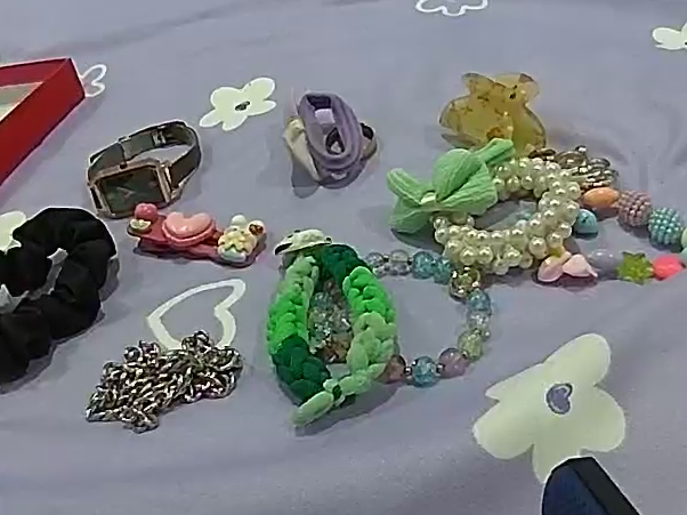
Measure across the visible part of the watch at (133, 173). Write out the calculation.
Actual size ~ 5.6 cm
Endpoints: (88, 187), (202, 152)
Size in the image = sqrt((202 - 88)**2 + (187 - 152)**2) = 119 px
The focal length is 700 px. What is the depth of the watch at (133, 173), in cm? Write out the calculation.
Depth = focal length * actual size / size in the image = 700 * 5.6 / 119 = 32.9 cm
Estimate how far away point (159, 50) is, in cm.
44.1
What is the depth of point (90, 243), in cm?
27.9
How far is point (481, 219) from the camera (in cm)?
25.9
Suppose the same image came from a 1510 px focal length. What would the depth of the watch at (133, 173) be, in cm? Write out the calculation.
Depth = focal length * actual size / size in the image = 1510 * 5.6 / 119 = 71.1 cm
